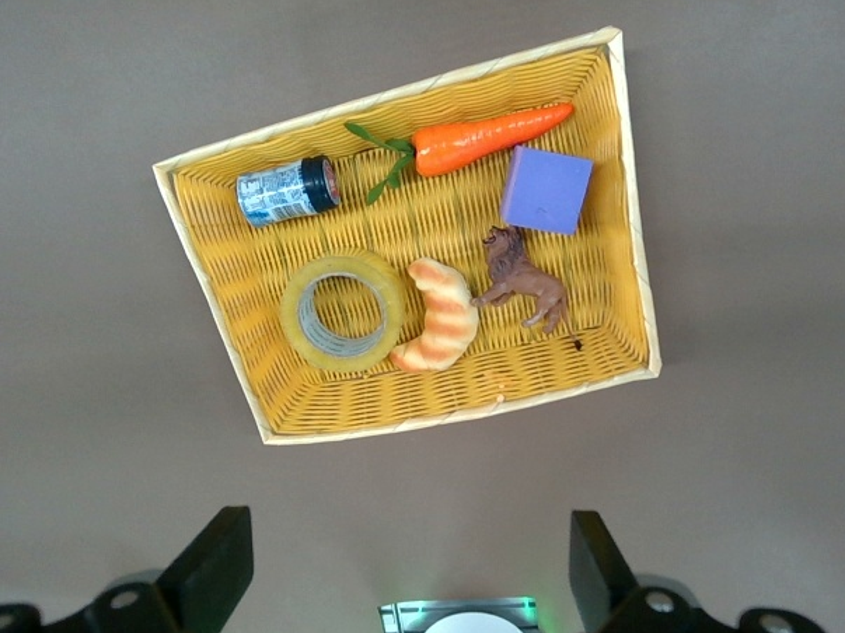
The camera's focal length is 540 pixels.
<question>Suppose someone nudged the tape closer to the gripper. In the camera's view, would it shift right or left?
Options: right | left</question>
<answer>right</answer>
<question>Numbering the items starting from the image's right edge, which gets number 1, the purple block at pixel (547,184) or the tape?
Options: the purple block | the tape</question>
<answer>the purple block</answer>
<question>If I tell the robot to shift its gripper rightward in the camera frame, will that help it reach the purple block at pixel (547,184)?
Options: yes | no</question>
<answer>yes</answer>
